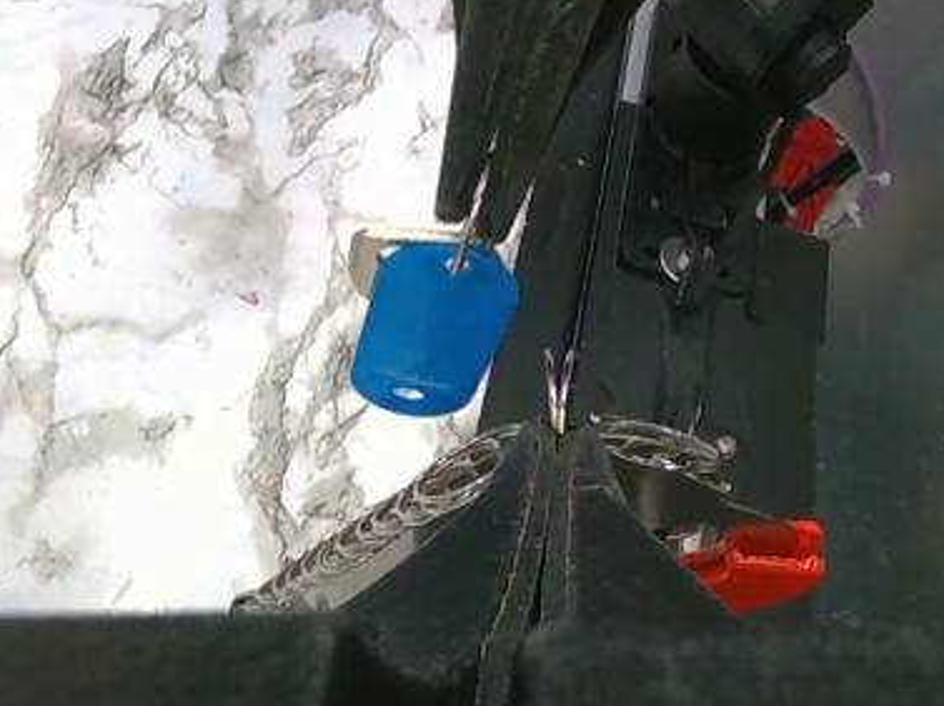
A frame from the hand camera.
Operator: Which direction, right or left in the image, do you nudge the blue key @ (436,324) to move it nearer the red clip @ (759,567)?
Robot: right
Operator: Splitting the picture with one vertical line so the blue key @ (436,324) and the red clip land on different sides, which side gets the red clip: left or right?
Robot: right
